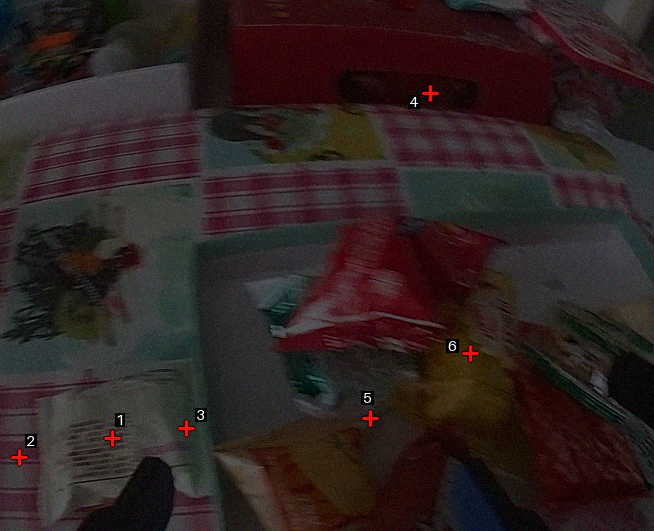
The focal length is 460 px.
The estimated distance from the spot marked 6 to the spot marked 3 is 4.7 inches.
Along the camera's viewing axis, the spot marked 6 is 6.7 inches out.
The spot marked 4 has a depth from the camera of 16.6 inches.
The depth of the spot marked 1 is 6.6 inches.
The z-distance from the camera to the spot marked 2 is 6.6 inches.
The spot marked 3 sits 6.9 inches from the camera.
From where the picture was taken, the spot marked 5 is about 7.5 inches away.
